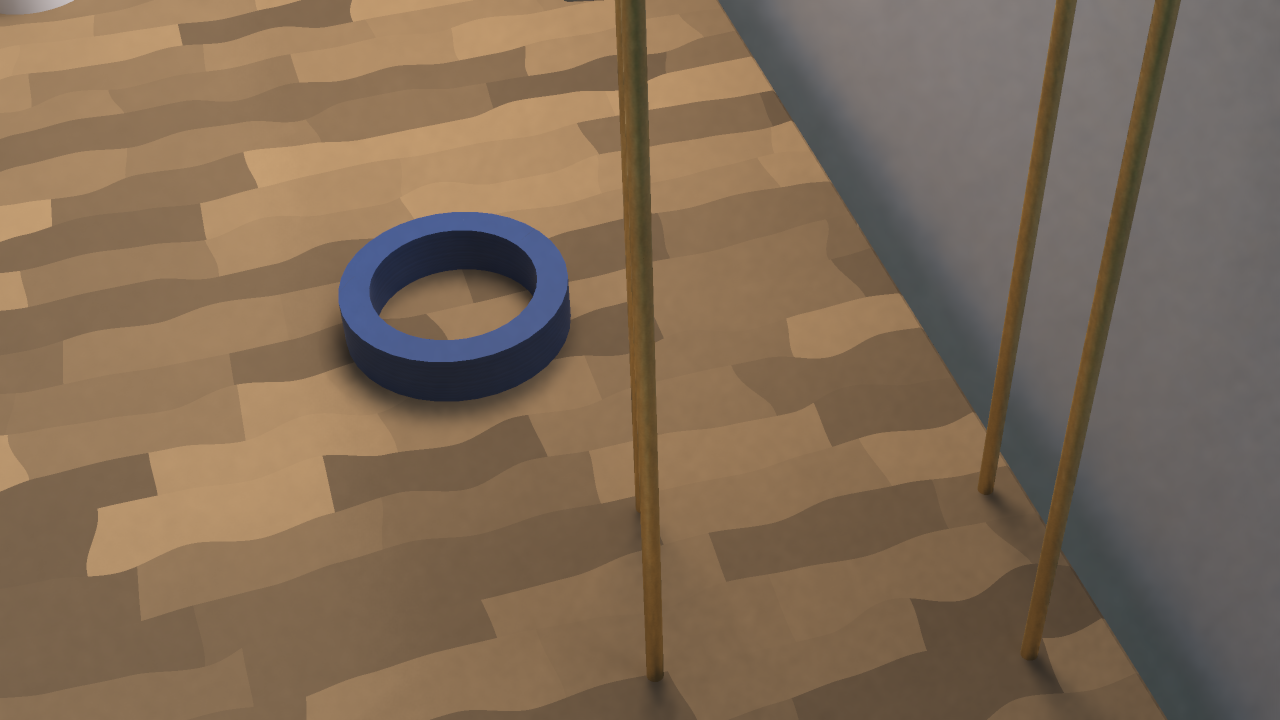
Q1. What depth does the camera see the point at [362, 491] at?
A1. 0.720 m

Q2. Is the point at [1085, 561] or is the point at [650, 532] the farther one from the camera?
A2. the point at [1085, 561]

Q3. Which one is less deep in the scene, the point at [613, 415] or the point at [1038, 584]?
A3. the point at [1038, 584]

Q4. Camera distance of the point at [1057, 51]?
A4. 0.562 m

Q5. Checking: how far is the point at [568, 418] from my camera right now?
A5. 0.748 m

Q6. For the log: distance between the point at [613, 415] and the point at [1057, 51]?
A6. 0.269 m

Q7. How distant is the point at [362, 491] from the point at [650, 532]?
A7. 0.179 m

